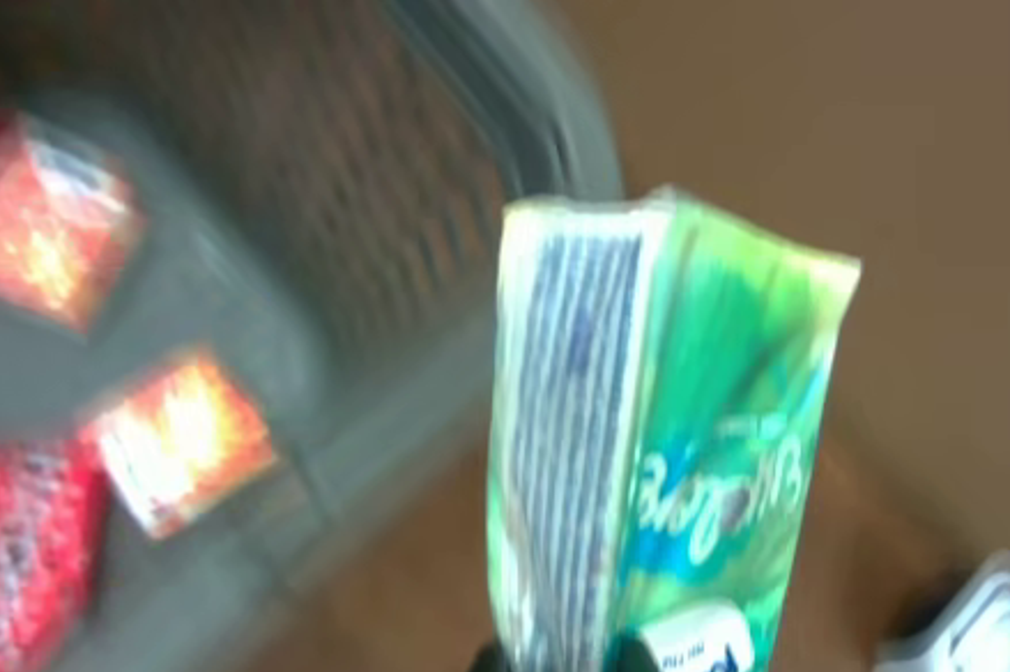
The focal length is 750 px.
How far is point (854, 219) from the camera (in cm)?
51.6
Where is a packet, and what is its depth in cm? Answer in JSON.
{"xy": [180, 438], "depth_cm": 36.5}
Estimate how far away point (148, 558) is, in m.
0.362
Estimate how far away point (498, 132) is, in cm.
24.6
